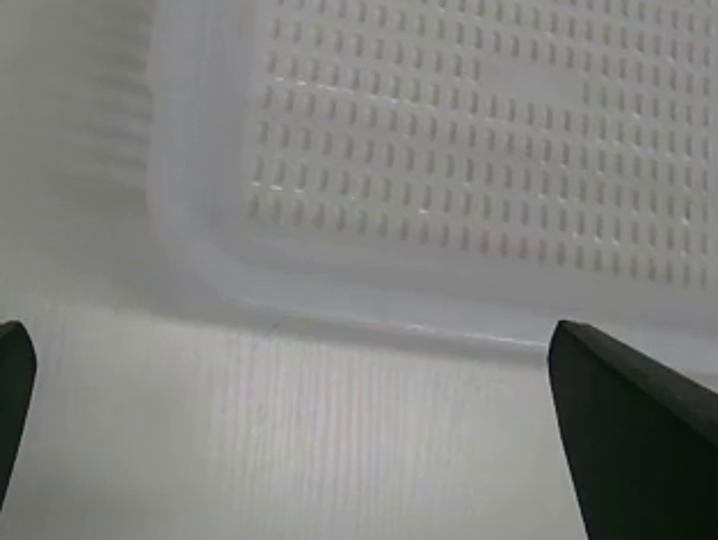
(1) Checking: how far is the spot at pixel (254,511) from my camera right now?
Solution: 36.0 cm.
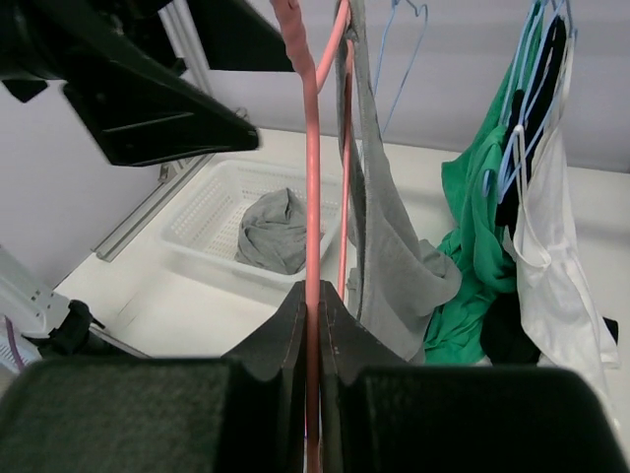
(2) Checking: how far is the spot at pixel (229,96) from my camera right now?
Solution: 117.2 cm.
